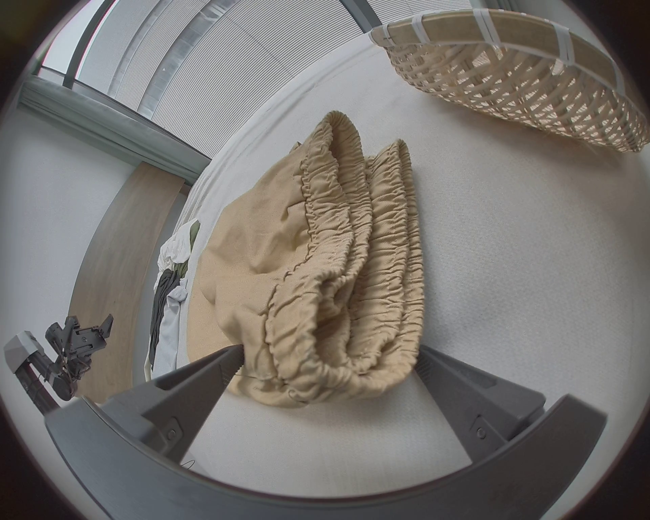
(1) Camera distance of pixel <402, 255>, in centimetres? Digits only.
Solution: 7.9
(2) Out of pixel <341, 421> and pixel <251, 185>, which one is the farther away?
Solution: pixel <251, 185>
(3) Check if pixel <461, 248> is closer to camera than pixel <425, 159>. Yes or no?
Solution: Yes
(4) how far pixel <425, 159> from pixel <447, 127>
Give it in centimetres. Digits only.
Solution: 3.9
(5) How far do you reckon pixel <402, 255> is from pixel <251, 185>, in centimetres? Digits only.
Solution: 29.8
